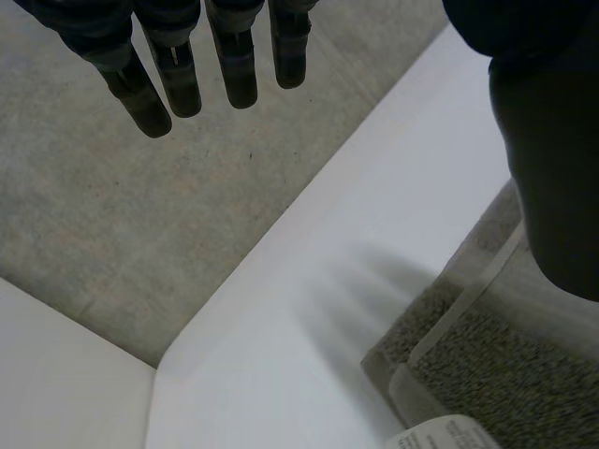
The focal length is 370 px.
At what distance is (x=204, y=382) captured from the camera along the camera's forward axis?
0.415 m

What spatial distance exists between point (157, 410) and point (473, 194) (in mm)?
443

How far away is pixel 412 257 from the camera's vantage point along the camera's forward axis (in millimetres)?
288

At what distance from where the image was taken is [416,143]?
0.409 m

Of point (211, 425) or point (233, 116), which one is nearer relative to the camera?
point (211, 425)

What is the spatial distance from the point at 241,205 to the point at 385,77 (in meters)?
0.321

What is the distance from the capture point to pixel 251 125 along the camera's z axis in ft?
1.855

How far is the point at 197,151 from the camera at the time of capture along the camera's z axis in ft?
1.806

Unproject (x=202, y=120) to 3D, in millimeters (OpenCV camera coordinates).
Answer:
(-145, -160, 544)

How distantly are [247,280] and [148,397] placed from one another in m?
0.211

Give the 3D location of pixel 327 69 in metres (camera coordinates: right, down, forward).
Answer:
(0.042, -0.251, 0.581)

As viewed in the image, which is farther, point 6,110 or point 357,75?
point 357,75

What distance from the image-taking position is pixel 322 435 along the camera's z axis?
0.240 meters

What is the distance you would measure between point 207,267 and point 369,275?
0.348 metres

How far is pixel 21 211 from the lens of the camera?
0.500 m

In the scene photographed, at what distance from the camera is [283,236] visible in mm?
535

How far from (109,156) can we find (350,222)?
357mm

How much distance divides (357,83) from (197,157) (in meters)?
0.283

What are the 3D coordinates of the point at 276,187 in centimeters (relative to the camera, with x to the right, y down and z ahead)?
(-3.9, -6.5, 59.7)

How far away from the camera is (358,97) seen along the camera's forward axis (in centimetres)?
60.6

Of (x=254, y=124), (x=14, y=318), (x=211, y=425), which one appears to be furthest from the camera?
(x=254, y=124)

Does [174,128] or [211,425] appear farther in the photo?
[174,128]

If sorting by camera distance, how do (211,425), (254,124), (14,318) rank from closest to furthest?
(211,425) < (14,318) < (254,124)
